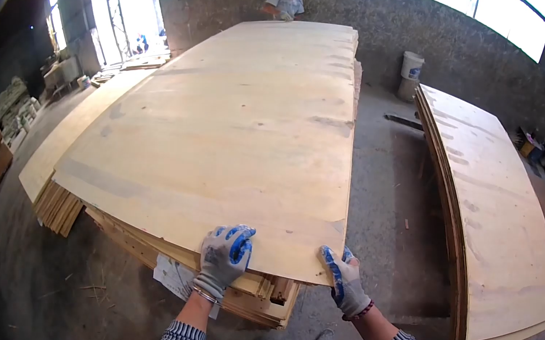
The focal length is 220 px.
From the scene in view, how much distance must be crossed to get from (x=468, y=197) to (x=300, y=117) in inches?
46.43

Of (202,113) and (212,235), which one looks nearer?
(212,235)

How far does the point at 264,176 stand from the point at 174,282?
35.9 centimetres

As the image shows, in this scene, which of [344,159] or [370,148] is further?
[370,148]

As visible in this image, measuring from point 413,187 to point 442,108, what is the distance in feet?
2.843

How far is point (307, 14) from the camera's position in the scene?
257.6 cm

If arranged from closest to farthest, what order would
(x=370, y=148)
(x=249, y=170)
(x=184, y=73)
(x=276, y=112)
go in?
(x=249, y=170), (x=276, y=112), (x=184, y=73), (x=370, y=148)

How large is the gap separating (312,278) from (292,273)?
0.041 m

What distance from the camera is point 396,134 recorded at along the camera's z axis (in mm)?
2101

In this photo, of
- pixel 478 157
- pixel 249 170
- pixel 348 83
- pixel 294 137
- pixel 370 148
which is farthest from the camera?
pixel 370 148

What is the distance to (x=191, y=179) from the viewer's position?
1.888 feet

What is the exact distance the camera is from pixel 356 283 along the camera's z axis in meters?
0.361

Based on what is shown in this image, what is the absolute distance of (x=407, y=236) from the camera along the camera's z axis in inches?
53.96

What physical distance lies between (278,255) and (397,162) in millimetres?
1808

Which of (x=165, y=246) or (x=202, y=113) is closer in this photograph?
(x=165, y=246)

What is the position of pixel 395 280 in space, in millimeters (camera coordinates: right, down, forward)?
(826, 755, 1210)

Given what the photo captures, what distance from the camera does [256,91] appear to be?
871 millimetres

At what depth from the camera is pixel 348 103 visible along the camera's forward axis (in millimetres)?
779

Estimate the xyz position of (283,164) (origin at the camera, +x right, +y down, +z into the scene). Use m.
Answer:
(0.031, -0.014, 0.596)

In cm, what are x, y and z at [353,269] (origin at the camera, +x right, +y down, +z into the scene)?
(15.7, 19.5, 38.4)

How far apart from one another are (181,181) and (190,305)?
1.083 ft

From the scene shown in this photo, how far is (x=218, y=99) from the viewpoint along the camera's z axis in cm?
85.3

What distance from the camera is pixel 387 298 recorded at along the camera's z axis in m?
1.163
